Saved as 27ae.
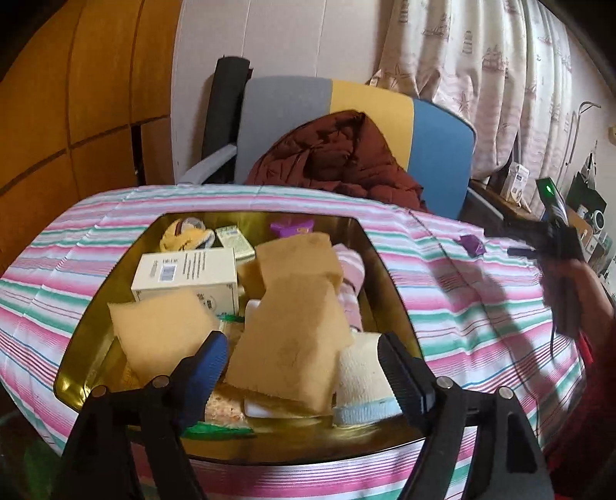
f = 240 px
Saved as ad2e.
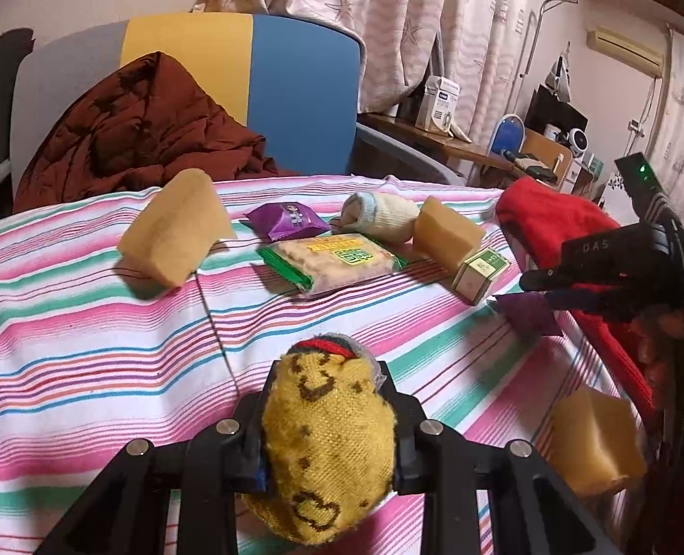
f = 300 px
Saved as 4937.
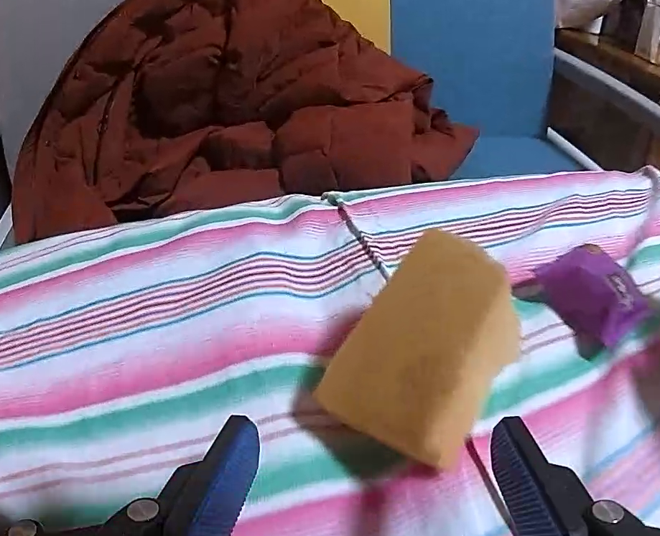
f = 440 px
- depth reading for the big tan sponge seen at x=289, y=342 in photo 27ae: 5.5 inches
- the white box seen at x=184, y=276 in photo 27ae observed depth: 7.2 inches
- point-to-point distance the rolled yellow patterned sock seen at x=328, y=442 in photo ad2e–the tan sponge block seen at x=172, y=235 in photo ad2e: 6.4 inches
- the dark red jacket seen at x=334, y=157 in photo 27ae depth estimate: 32.3 inches
